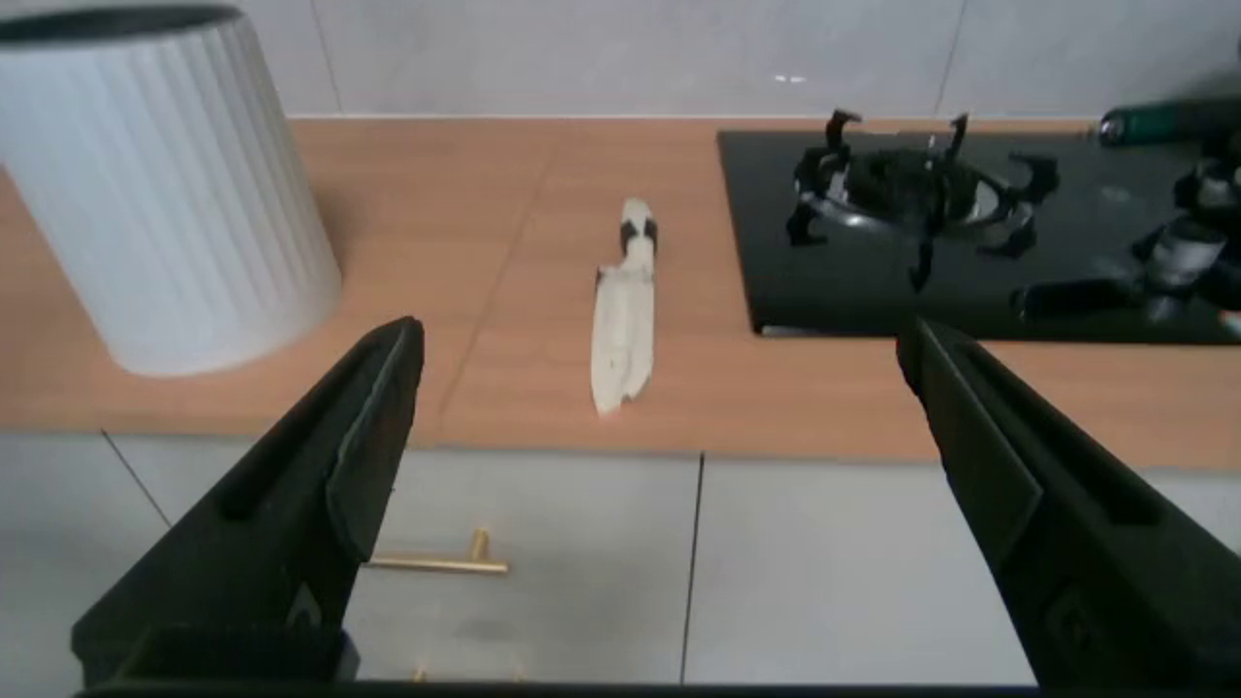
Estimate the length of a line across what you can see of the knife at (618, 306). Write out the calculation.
Real size ≈ 3.9 cm
Edge pixels: (593, 306), (653, 308)
Size in the image = sqrt((653 - 593)^2 + (308 - 306)^2) = 60 px
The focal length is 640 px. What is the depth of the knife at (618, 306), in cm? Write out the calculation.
Distance from the camera = focal length * real size / size in the image = 640 * 3.9 / 60 = 41.6 cm
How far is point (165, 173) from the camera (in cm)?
35.6
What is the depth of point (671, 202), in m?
0.551
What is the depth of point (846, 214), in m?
0.525
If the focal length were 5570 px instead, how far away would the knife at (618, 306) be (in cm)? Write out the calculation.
Distance from the camera = focal length * real size / size in the image = 5570 * 3.9 / 60 = 362.1 cm
